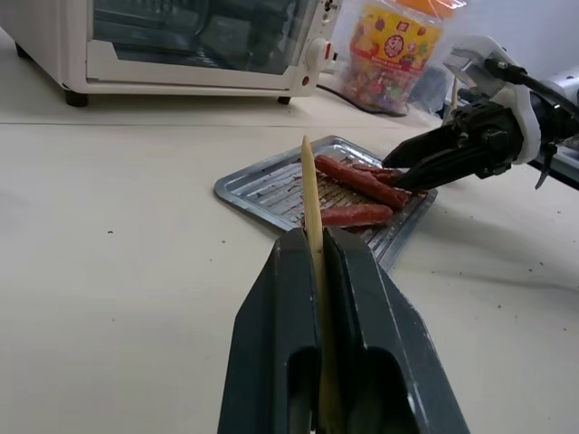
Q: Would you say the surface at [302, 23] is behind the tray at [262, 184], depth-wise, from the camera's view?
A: yes
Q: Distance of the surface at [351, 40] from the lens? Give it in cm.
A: 64.8cm
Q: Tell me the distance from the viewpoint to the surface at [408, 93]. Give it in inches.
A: 26.9in
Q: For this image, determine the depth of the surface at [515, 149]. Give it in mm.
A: 296mm
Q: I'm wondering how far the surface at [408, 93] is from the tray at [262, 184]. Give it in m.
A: 0.511m
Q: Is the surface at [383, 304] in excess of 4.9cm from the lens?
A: yes
